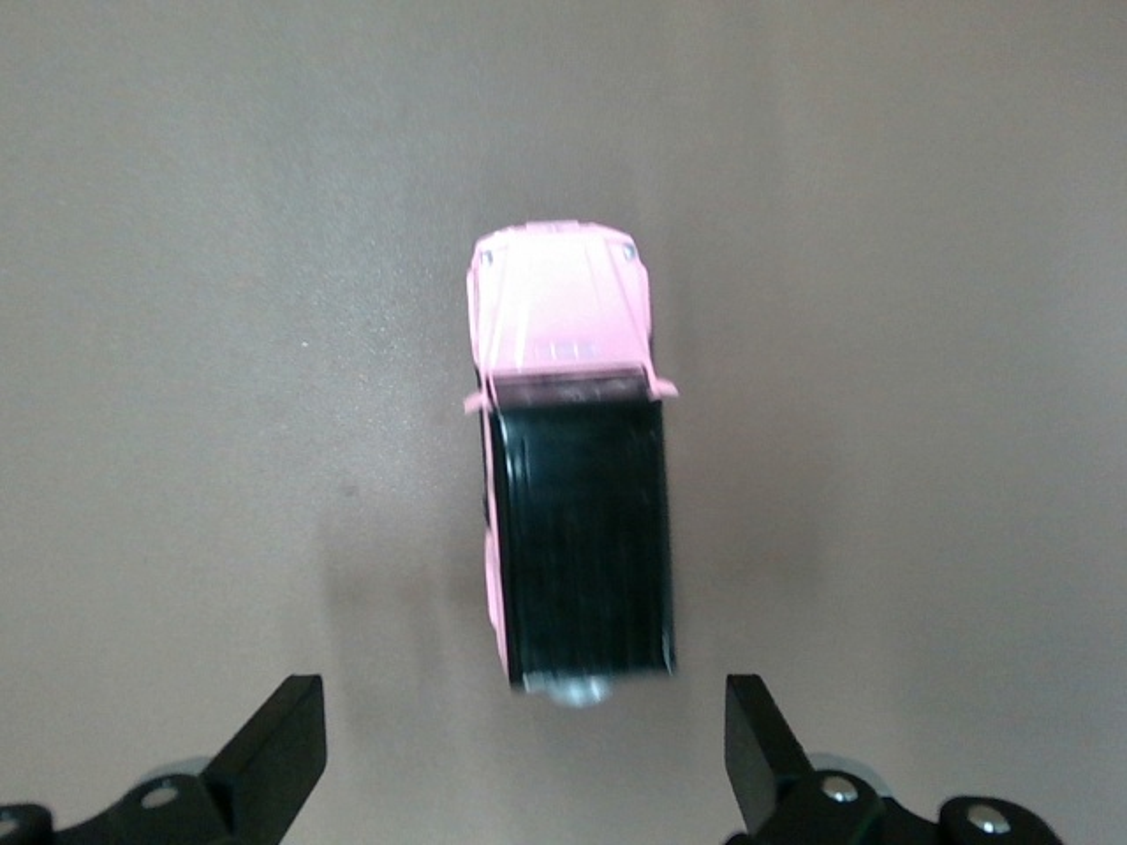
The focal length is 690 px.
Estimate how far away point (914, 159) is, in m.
0.209
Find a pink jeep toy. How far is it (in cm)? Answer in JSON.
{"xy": [569, 395], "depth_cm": 14.3}
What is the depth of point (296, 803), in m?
0.135
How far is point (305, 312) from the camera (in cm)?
19.9
